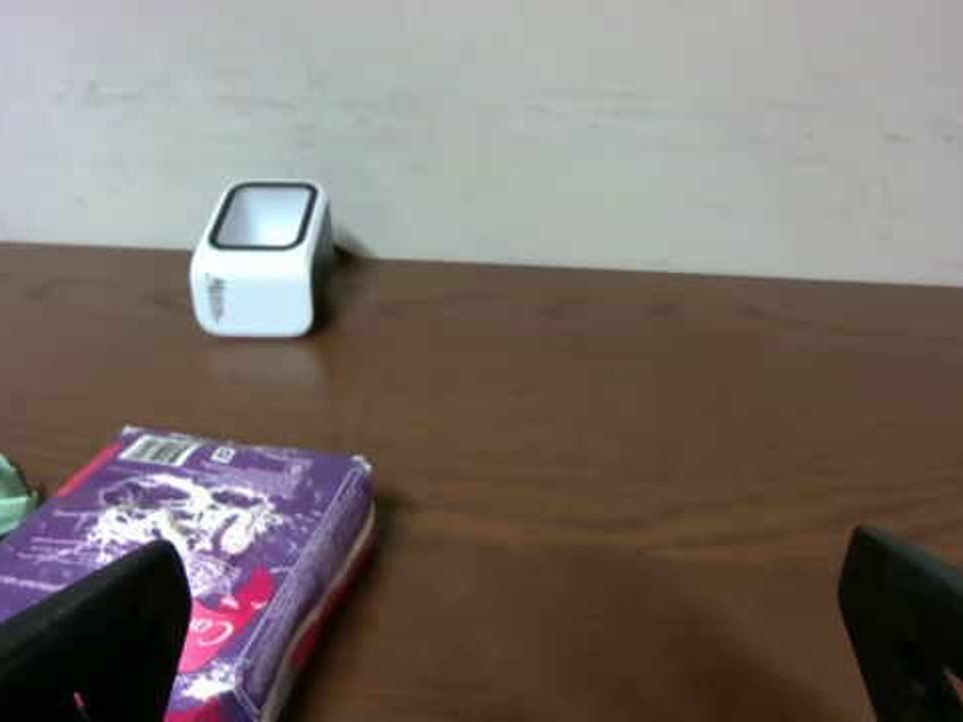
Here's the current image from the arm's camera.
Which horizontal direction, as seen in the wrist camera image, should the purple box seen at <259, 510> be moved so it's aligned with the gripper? right
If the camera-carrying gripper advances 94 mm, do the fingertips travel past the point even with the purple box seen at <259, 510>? no
